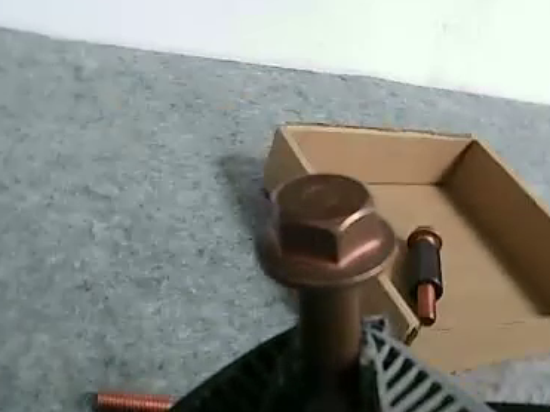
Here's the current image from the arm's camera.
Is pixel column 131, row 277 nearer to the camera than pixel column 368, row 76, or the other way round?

Pixel column 131, row 277 is nearer the lens.

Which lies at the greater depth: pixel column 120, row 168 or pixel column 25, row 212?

Pixel column 120, row 168 is further away.

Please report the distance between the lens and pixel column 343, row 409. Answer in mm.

116 millimetres or so.

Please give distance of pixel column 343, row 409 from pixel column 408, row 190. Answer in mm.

About 328 millimetres.

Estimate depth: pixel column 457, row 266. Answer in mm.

The camera is 382 millimetres from pixel column 457, row 266.

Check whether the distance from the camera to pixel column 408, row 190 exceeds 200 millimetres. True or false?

True.

